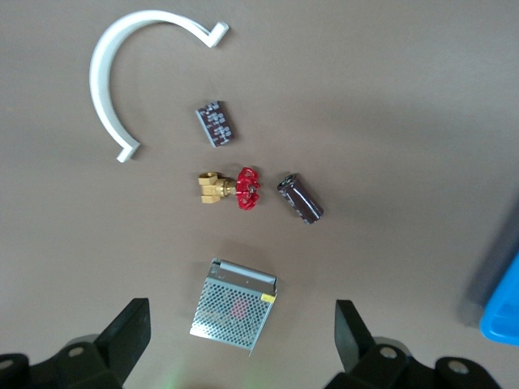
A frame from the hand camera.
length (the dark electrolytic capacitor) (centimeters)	7
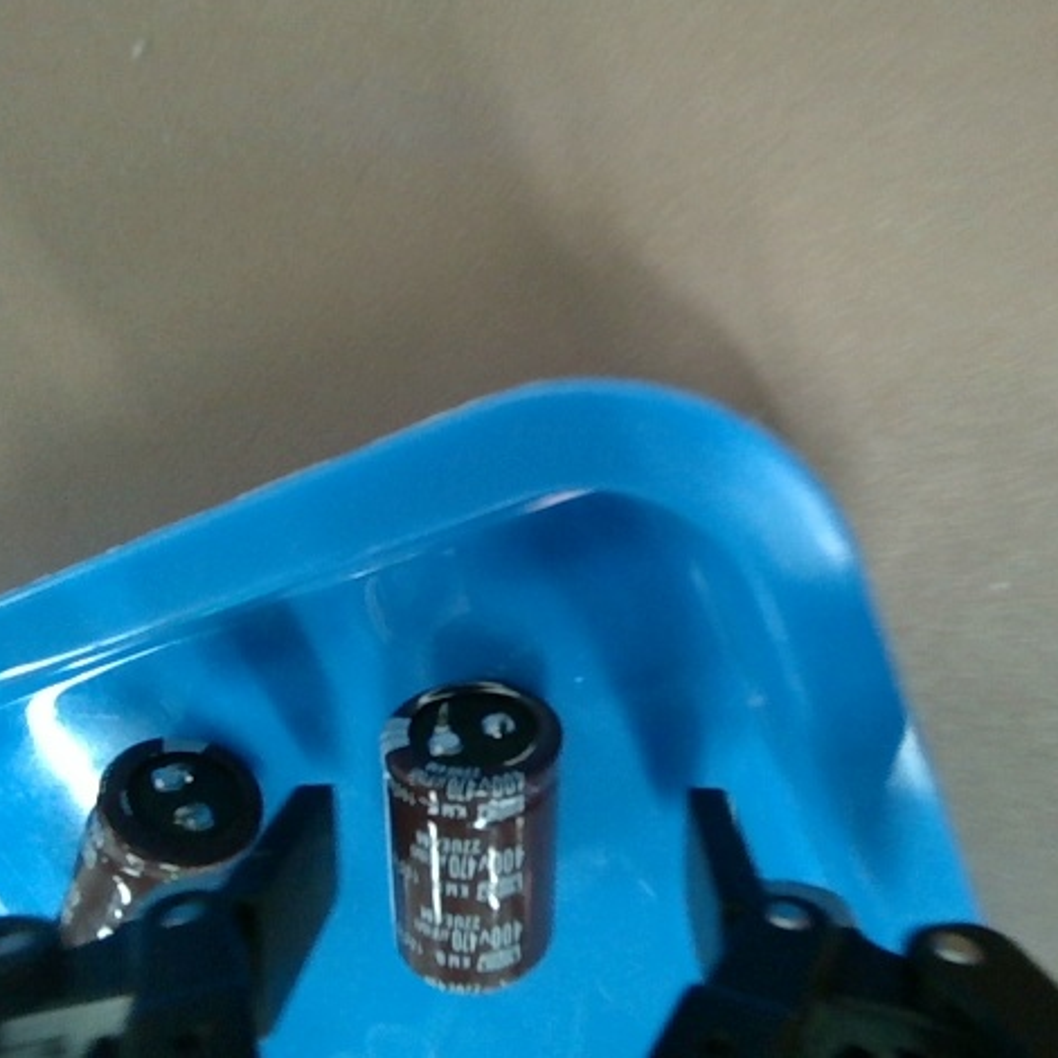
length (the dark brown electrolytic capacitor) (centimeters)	5
